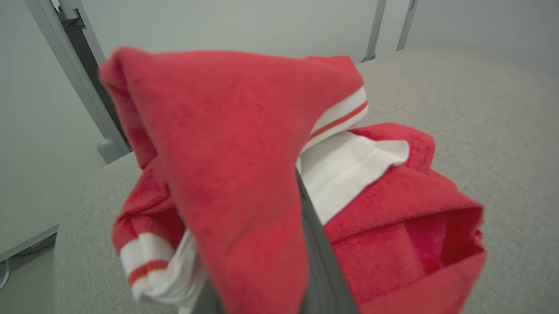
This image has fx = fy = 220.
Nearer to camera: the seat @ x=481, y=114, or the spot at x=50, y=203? The closer one is the seat @ x=481, y=114.
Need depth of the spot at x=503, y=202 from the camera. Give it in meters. About 0.179 metres.
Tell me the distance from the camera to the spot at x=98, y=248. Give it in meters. That's 0.178 metres.
